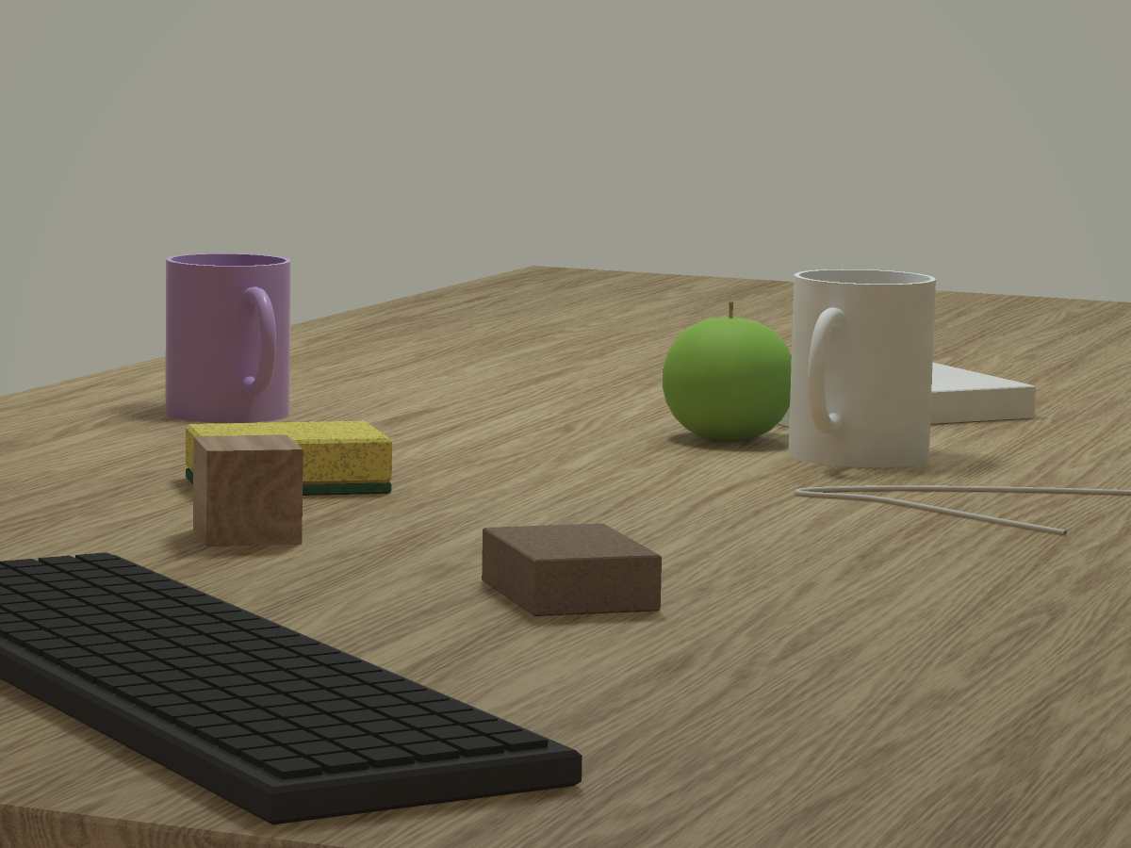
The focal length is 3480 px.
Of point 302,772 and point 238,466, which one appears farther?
point 238,466

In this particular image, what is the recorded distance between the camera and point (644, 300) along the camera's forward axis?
291.8cm

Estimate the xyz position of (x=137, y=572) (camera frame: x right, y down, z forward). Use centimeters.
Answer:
(-19.9, 6.9, 161.4)

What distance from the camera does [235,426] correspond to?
196.9cm

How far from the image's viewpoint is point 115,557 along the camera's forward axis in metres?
1.65

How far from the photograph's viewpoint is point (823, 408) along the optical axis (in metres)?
2.04

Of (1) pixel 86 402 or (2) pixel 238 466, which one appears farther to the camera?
(1) pixel 86 402

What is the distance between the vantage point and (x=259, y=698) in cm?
136.6

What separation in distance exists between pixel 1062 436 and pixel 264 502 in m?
0.64

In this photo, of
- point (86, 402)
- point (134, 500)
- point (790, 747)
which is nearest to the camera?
point (790, 747)

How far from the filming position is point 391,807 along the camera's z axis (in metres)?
1.27

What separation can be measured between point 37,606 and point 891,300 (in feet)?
2.27

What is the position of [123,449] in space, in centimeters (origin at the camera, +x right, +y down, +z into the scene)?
(-26.3, 1.5, 207.4)

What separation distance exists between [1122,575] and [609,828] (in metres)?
0.57

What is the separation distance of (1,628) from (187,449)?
49.2cm

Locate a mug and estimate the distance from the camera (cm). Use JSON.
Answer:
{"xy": [227, 337], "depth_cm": 218.0}

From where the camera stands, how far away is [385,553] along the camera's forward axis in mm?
1765

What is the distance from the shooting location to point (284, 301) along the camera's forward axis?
7.225 ft
